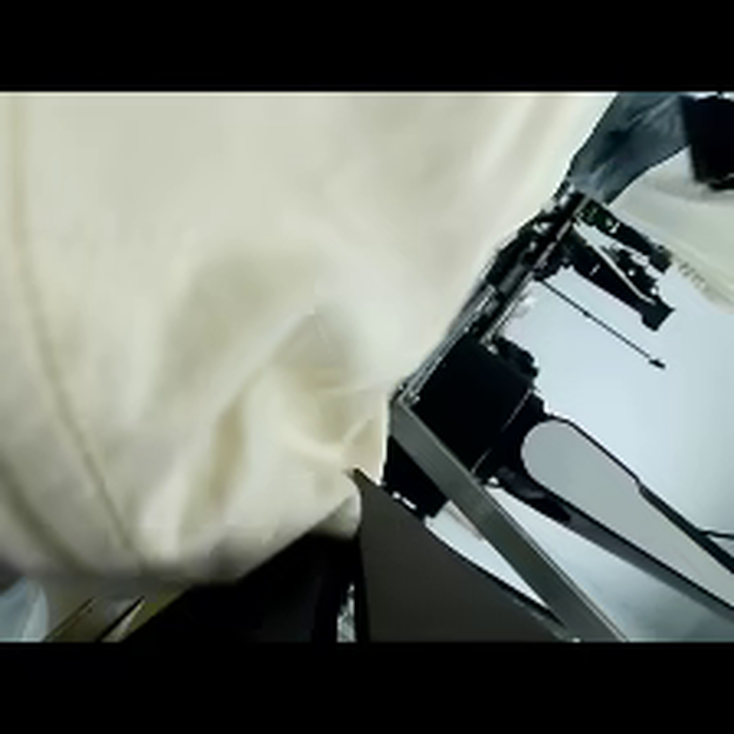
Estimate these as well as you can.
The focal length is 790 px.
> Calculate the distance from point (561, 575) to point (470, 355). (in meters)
About 0.247 m apart.
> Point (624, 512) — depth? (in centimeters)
Estimated at 60.5 cm.
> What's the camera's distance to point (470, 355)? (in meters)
Approximately 0.634 m.
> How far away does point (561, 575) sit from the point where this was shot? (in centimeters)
I'd say 42.0 cm.
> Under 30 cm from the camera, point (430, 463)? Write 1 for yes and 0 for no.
0
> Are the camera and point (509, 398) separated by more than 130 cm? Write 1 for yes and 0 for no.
0
